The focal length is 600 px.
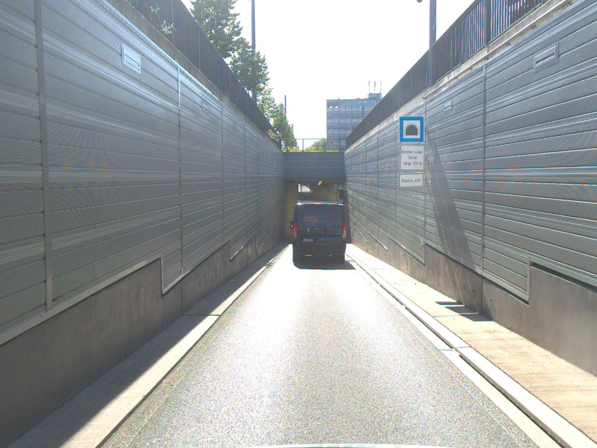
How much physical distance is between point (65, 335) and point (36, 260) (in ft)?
2.46

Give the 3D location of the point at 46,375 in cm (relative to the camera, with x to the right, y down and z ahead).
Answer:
(-189, 108, 460)

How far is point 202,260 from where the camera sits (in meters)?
11.3

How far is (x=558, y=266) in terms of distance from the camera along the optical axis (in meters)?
6.82

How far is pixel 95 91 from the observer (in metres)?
5.69

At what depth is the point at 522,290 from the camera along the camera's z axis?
314 inches

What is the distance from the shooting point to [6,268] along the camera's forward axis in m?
4.06

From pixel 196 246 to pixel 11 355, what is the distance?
6.77 meters

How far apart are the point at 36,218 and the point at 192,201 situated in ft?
19.7

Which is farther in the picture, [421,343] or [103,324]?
[421,343]

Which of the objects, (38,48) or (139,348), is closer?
(38,48)

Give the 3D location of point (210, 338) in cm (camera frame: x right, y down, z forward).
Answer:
(-116, 144, 800)

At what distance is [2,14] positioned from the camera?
4013 millimetres

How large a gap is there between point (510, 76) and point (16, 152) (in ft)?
21.7

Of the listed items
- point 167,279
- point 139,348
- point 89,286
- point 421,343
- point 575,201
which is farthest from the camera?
point 167,279

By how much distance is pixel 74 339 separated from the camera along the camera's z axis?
17.2ft

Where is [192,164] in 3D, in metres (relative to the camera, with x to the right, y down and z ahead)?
(-1.83, -0.99, 10.52)

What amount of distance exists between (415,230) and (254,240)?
7603 millimetres

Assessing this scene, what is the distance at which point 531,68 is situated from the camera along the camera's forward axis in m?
7.54

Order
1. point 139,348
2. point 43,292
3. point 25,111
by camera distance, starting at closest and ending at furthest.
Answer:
point 25,111, point 43,292, point 139,348

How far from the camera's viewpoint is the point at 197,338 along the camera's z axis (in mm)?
7885

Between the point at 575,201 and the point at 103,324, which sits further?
the point at 575,201

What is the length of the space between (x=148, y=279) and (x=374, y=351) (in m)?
2.94
